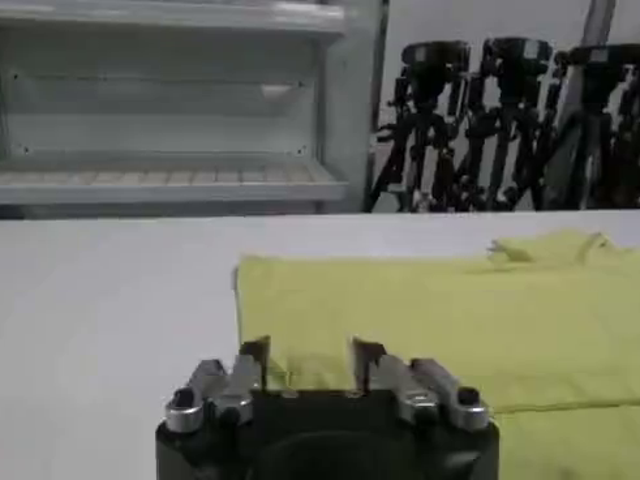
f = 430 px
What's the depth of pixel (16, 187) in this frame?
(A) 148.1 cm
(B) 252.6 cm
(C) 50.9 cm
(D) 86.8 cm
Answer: D
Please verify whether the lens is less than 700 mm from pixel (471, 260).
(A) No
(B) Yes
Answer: B
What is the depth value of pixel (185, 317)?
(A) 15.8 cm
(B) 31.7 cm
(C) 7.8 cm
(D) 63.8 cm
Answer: B
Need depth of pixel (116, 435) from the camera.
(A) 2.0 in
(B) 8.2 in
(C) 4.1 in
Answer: B
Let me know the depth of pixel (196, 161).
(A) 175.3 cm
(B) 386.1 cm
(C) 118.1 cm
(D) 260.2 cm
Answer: C
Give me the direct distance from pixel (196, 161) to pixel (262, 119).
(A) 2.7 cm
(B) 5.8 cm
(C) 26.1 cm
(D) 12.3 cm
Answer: C
